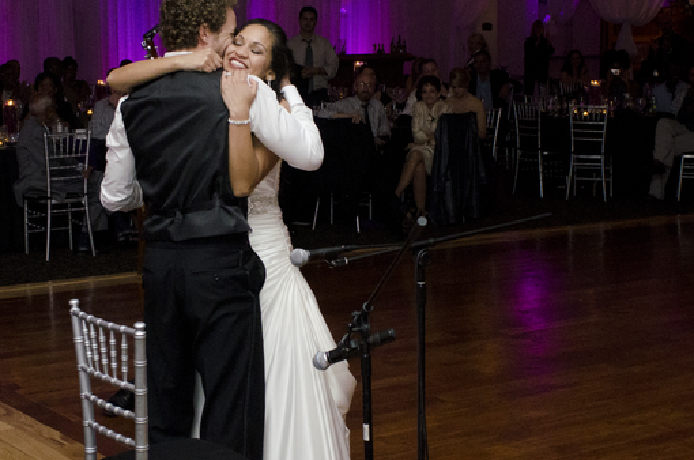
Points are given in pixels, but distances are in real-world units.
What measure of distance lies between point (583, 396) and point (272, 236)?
2.17 metres

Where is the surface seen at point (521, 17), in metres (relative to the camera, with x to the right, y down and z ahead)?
(2.42, -2.96, 18.08)

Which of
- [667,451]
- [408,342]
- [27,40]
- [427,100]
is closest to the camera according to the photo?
[667,451]

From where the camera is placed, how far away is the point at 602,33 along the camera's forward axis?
2049 cm

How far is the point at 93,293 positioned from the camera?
23.0 ft

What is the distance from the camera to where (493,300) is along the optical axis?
686 centimetres

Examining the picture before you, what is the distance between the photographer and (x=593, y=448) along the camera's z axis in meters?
4.37

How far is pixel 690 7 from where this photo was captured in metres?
19.7

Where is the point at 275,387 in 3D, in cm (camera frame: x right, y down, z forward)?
(-18, 39, 320)

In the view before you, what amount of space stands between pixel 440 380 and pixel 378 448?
3.13ft

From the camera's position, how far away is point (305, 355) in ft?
10.5

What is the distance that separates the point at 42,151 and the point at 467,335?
3.44m

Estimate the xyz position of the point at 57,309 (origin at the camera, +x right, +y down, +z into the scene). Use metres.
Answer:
(-1.49, 0.41, 6.58)

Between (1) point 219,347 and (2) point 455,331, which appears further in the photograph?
(2) point 455,331

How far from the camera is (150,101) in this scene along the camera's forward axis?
116 inches

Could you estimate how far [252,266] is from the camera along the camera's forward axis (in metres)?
3.08

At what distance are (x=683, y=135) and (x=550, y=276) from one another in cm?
392

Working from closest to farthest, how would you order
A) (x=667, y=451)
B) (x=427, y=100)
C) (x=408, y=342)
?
(x=667, y=451), (x=408, y=342), (x=427, y=100)

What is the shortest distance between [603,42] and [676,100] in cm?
921

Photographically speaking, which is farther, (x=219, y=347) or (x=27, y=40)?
(x=27, y=40)

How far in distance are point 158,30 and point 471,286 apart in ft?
14.2

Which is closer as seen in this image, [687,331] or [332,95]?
[687,331]

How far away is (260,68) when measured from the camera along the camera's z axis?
3.14 meters
